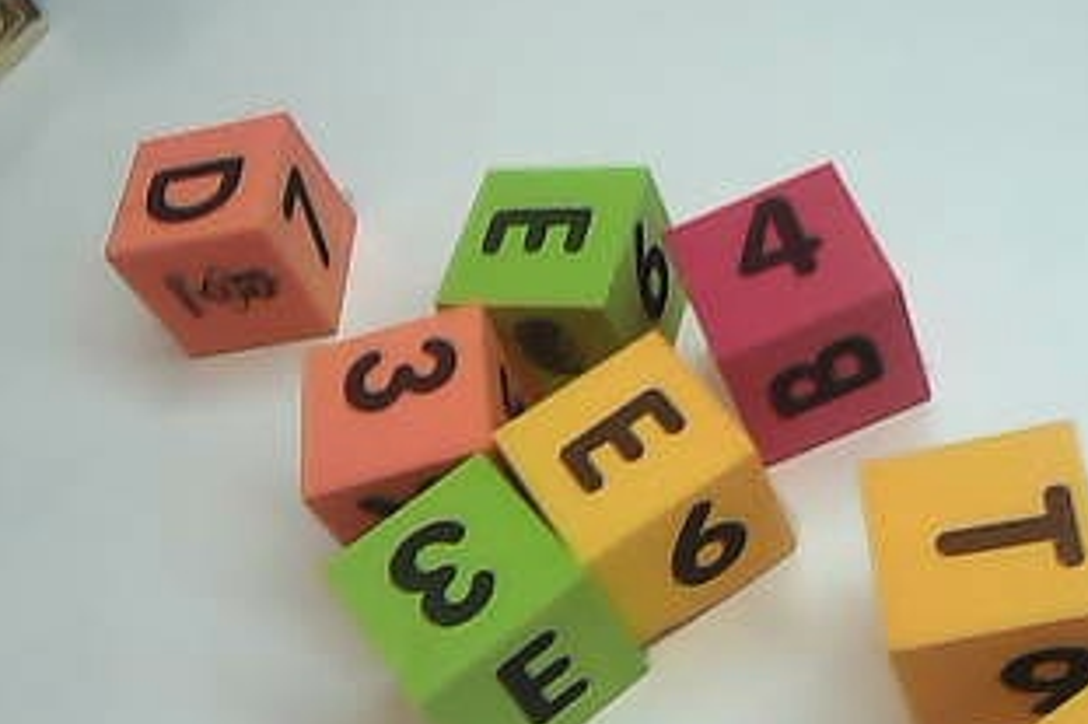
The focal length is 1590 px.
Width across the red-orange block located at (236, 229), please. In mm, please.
That'd be about 77 mm.
